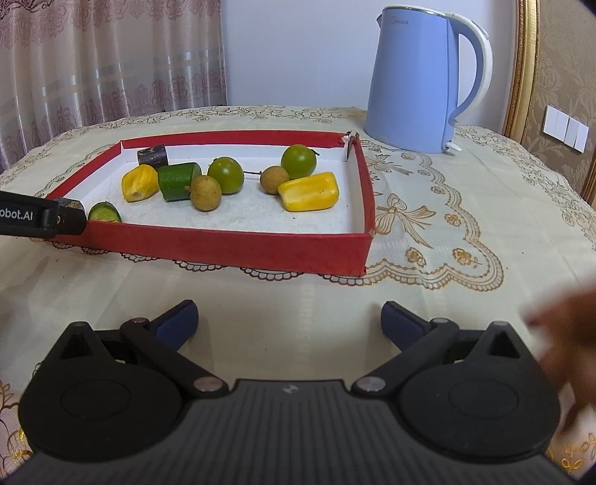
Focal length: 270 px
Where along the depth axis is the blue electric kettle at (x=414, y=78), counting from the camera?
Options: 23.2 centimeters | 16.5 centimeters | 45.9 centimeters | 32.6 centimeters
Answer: 32.6 centimeters
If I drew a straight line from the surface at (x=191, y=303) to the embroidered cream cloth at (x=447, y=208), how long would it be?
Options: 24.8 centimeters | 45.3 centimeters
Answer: 24.8 centimeters
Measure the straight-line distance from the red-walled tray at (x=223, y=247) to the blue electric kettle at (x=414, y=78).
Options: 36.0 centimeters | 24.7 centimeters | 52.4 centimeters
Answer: 36.0 centimeters
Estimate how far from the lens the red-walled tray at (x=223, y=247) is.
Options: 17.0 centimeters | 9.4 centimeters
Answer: 17.0 centimeters
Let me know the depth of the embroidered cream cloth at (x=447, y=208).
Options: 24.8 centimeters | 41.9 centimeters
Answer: 24.8 centimeters
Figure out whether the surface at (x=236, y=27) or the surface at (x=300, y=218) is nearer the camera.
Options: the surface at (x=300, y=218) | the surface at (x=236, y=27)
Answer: the surface at (x=300, y=218)
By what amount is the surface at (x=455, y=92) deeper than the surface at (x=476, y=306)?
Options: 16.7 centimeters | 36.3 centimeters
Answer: 16.7 centimeters
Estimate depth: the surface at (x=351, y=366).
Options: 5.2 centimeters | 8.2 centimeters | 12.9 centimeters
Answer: 12.9 centimeters
